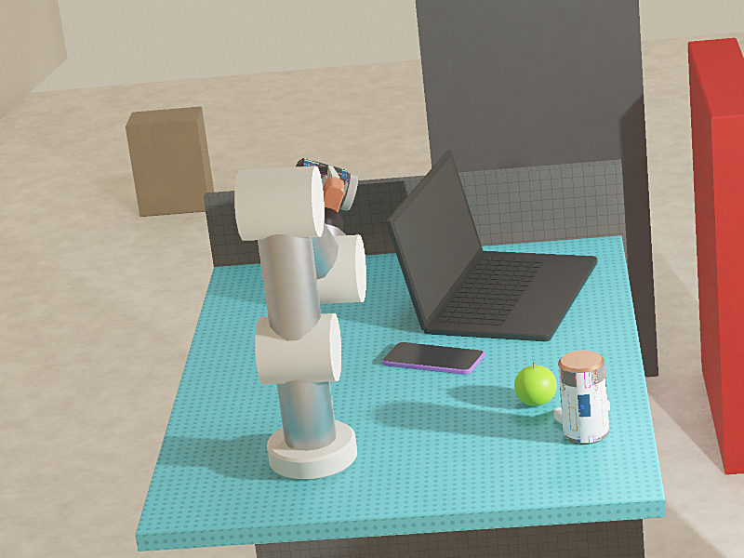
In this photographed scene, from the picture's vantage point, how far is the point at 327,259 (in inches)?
112.83

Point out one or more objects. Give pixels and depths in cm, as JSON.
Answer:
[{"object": "laptop", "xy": [473, 275], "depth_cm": 346.8}, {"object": "can", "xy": [583, 397], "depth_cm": 288.2}]

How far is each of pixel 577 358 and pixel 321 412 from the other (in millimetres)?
373

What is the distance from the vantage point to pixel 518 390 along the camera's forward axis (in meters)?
3.022

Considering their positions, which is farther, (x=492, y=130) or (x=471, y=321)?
(x=492, y=130)

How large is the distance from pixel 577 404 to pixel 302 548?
1.200 m

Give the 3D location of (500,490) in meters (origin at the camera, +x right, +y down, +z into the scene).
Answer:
(0.179, 0.293, 2.824)

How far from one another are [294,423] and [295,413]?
0.056ft

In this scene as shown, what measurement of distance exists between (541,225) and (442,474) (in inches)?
34.79

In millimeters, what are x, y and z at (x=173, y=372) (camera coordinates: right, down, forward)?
(-532, 250, 5452)

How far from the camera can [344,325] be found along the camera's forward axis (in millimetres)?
3372

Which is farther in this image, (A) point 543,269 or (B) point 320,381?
(A) point 543,269

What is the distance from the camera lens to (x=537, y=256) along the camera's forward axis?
138.50 inches

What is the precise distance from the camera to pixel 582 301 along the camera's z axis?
11.017ft

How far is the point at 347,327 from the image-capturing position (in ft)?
11.026

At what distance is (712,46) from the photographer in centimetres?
473.3

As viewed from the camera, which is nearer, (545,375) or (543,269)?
(545,375)

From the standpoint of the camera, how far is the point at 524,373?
302.1 centimetres
